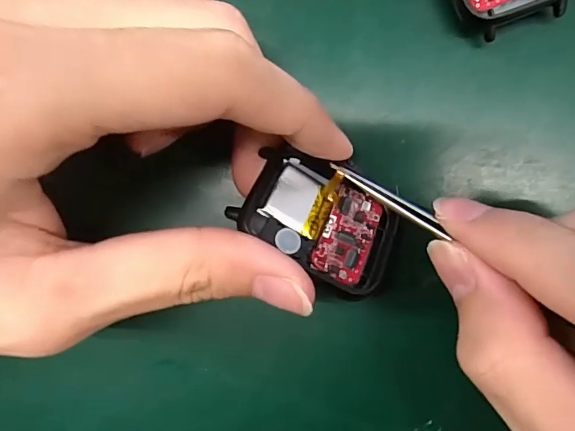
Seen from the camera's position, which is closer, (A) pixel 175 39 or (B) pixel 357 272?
(A) pixel 175 39

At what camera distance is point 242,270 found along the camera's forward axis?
4.22 inches

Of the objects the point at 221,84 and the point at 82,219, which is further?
the point at 82,219

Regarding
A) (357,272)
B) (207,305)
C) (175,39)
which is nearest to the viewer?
(175,39)

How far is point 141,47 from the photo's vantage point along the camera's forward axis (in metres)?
0.086

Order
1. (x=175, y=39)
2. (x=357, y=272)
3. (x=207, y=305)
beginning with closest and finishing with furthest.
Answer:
(x=175, y=39), (x=357, y=272), (x=207, y=305)

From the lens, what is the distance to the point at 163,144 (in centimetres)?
13.3

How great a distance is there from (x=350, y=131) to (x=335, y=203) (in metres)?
0.026

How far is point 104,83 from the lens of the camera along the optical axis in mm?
83

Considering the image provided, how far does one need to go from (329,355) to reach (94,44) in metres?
0.116

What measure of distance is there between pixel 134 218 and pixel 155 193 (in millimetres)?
11

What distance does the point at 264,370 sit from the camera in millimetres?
149

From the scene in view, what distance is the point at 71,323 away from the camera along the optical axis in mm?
102

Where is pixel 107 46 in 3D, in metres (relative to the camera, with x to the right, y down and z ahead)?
(-0.033, -0.031, 0.083)

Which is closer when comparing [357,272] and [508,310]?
[508,310]

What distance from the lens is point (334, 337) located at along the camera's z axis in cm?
15.2

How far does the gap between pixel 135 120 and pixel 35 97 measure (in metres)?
0.017

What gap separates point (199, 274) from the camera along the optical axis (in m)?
0.107

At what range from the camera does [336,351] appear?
151 millimetres

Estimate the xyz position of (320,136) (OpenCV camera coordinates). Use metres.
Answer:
(0.009, -0.021, 0.118)

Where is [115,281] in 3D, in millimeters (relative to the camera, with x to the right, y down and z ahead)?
(-40, 15, 104)

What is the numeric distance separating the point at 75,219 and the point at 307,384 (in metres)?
0.091

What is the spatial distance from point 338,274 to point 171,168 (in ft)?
0.244
